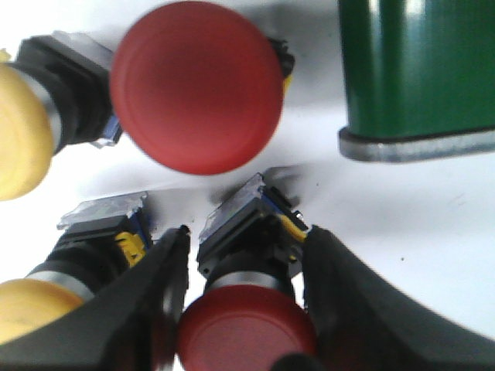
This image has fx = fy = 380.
Q1. Is the red button near x=196, y=79 the wrong answer to 'which is more to the left in this image, the red button near x=196, y=79 or the yellow-topped button near x=26, y=139?'
A1. yes

Q2. If this photo were flipped top to bottom, would the red button near x=196, y=79 appear to the left or right of the yellow-topped button near x=26, y=139?
A2. right

